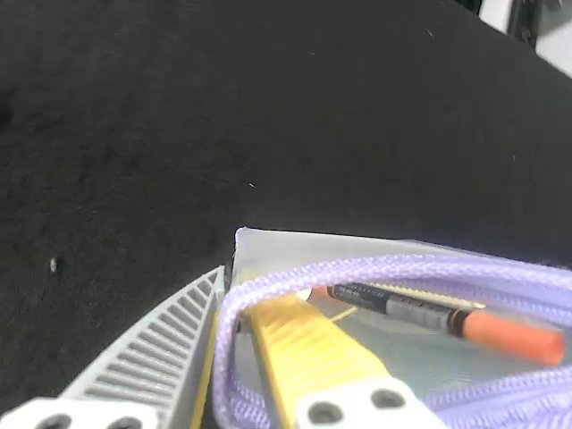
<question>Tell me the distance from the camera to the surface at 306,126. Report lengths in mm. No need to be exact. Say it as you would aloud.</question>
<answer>three hundred thirty-four millimetres</answer>
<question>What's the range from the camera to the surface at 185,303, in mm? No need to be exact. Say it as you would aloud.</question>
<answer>one hundred sixteen millimetres</answer>
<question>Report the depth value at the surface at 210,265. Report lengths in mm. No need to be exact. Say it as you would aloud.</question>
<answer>two hundred ninety-nine millimetres</answer>
